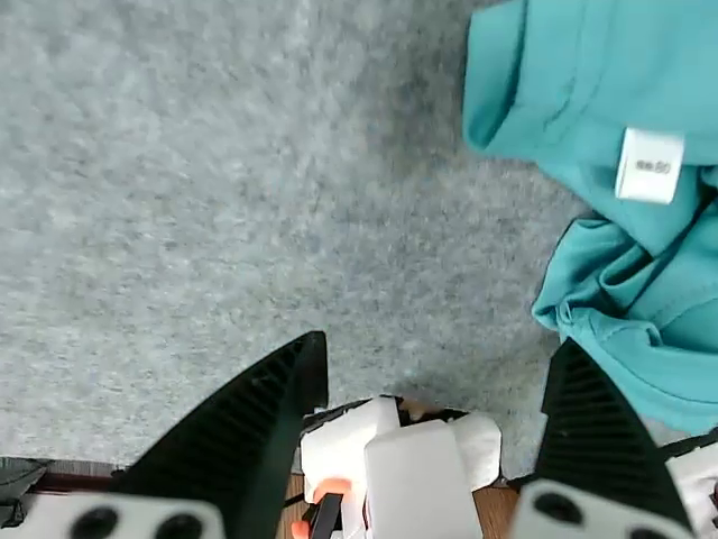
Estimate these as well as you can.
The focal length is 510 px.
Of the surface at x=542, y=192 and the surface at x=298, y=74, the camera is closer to the surface at x=298, y=74.
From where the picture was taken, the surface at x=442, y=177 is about 16.1 cm away.
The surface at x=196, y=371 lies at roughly 21.3 cm from the camera.
